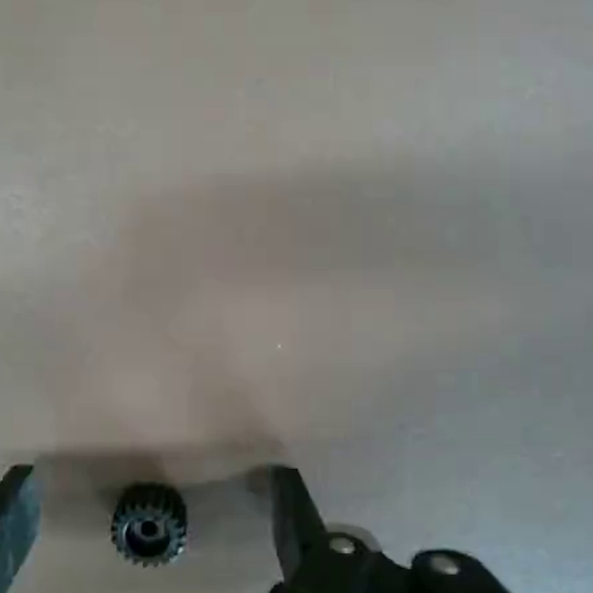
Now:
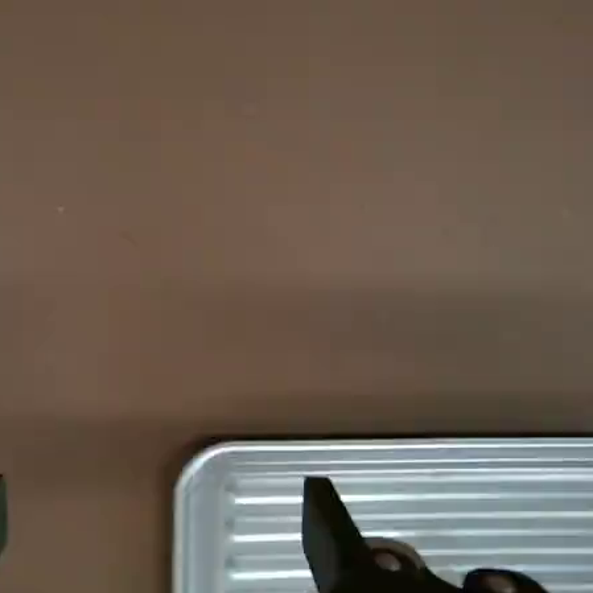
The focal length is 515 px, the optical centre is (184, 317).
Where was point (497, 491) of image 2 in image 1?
out of view
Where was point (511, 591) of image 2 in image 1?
on the gripper
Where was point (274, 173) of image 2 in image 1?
out of view
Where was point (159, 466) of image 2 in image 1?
out of view
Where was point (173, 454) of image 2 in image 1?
out of view
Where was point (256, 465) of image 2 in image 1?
out of view
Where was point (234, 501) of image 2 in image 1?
out of view
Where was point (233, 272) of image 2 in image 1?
out of view
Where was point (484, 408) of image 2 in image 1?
out of view
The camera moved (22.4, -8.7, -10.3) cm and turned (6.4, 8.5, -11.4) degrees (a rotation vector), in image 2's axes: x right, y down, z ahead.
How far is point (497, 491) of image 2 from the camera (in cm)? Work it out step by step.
In image 1: out of view, so can't triangulate
Depth by eye ≈ 26.4 cm
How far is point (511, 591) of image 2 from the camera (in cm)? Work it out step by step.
In image 1: it moves with the camera, so can't triangulate
Depth by eye ≈ 8.7 cm
